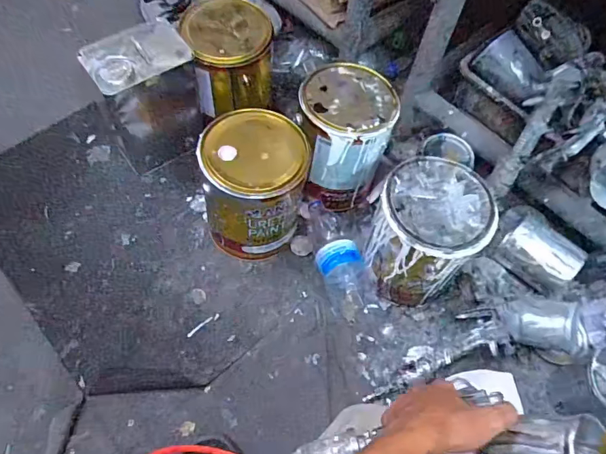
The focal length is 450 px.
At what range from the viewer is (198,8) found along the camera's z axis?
0.787 meters

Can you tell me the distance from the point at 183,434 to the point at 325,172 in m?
0.461

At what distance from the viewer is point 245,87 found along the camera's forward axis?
0.806 metres

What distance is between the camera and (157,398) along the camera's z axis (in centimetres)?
68.1

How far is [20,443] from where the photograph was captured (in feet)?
2.053

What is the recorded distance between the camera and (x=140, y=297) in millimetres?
755

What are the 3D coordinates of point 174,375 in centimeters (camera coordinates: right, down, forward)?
(-19.8, 22.9, 69.3)

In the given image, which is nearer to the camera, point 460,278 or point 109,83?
point 109,83

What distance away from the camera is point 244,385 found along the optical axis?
697 millimetres

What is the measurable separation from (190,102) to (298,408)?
595mm

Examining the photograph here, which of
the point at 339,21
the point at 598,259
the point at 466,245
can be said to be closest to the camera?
the point at 466,245

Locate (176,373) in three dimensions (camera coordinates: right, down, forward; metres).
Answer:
(-0.196, 0.226, 0.695)

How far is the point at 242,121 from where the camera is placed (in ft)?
2.232

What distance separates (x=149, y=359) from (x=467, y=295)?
0.543 m

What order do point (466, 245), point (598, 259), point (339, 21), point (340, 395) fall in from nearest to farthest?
point (466, 245), point (340, 395), point (598, 259), point (339, 21)

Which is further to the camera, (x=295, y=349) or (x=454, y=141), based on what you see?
(x=454, y=141)

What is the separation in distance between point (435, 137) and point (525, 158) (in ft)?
0.517

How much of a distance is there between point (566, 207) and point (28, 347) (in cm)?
88.4

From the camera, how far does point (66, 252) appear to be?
2.561 feet

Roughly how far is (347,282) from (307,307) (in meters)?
0.079

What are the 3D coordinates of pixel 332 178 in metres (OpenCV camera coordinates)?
(0.051, -0.084, 0.774)

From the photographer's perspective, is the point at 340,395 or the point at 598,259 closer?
the point at 340,395

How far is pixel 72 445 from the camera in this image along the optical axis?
63.8cm
